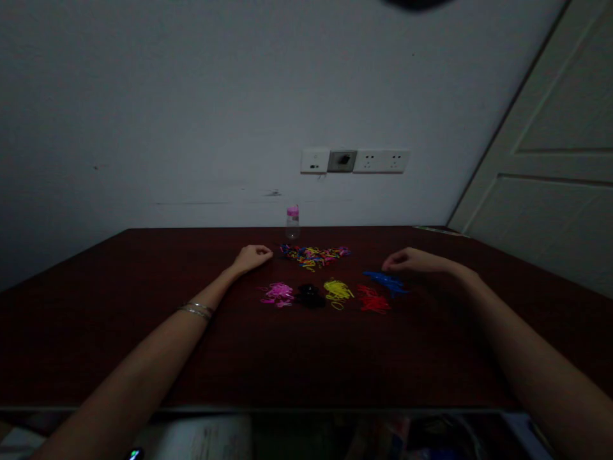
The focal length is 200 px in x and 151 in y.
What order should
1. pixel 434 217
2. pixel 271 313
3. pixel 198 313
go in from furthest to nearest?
1. pixel 434 217
2. pixel 271 313
3. pixel 198 313

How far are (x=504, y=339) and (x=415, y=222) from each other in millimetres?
586

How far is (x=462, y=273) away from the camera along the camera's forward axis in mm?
363

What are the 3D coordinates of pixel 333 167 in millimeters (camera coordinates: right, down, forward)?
(82, -265, 648)

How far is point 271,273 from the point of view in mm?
457

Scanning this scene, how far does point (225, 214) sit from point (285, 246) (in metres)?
0.27

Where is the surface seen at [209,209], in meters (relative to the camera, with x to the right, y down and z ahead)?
(-0.342, -0.096, 0.644)

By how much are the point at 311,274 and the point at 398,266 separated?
0.583ft

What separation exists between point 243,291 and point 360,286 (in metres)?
0.24

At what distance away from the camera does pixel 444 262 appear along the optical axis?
0.39m

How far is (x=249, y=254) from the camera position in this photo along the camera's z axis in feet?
1.46

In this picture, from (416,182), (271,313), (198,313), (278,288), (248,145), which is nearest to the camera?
(198,313)

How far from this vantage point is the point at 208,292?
324 mm

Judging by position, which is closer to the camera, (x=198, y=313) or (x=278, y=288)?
(x=198, y=313)

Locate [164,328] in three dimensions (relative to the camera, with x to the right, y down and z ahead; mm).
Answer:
(-185, 170, 233)

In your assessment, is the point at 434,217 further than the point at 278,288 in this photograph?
Yes

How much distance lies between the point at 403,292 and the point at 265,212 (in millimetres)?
492

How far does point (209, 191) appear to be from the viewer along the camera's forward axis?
2.065 ft

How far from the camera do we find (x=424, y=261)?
403 mm

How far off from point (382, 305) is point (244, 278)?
0.28 metres

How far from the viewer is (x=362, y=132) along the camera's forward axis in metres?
0.61

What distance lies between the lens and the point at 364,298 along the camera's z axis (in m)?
0.40

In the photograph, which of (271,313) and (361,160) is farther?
(361,160)
